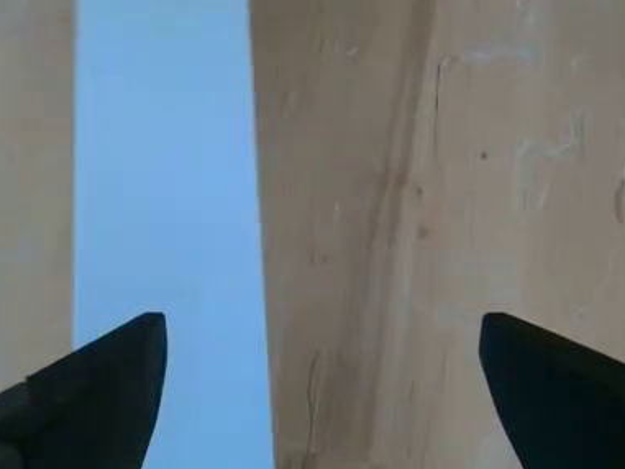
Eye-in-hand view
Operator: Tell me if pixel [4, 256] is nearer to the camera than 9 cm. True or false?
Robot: false
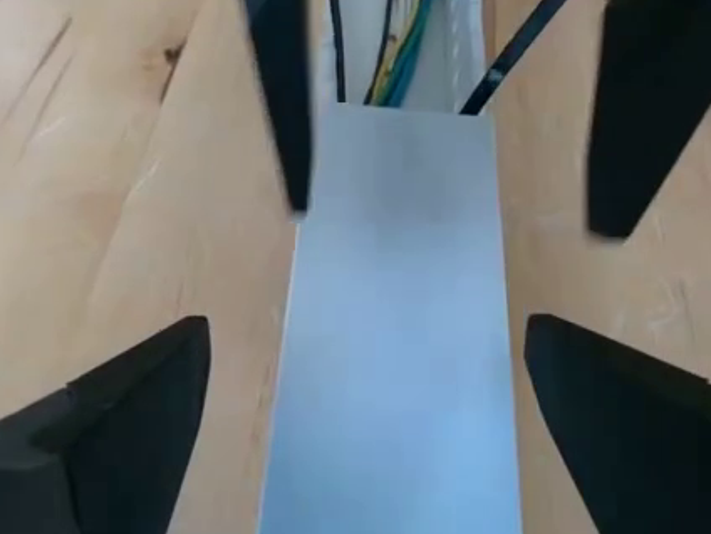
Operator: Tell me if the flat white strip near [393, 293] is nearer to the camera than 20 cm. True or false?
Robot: true
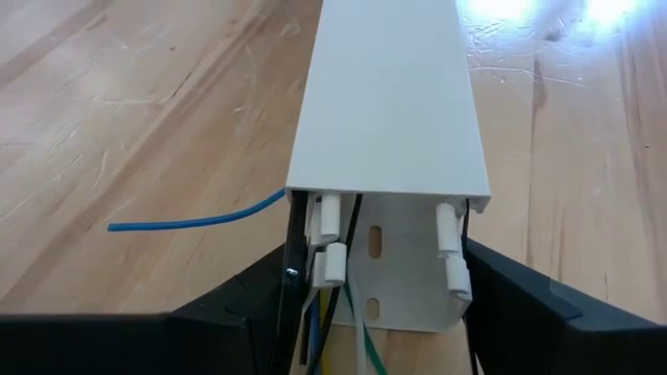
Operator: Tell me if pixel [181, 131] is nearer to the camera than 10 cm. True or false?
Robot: false
